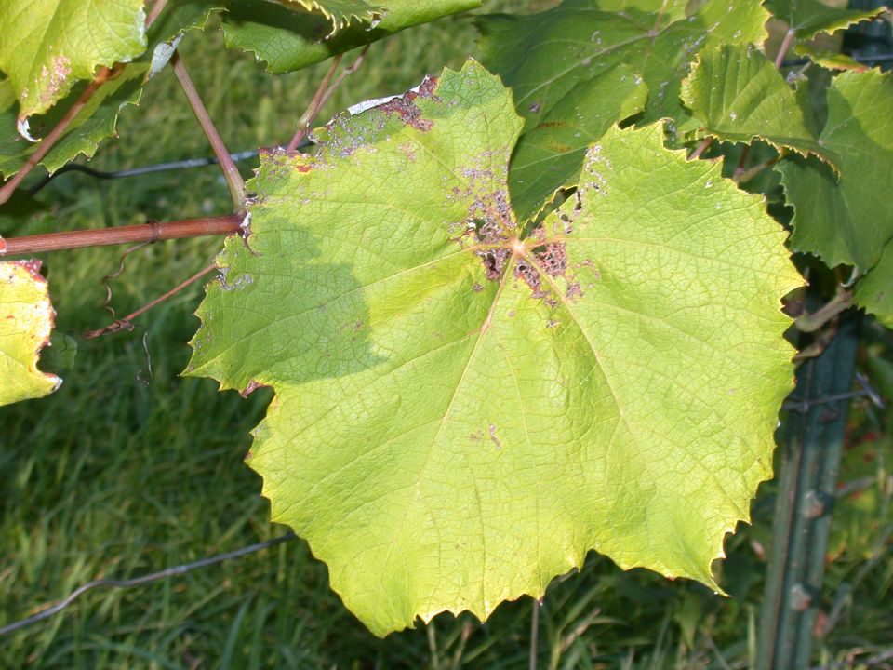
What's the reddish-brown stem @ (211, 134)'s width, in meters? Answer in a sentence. Measured across, the reddish-brown stem @ (211, 134) comes to 0.003 meters.
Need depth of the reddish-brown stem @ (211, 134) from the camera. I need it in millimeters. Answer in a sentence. The reddish-brown stem @ (211, 134) appears at a camera distance of 380 millimeters.
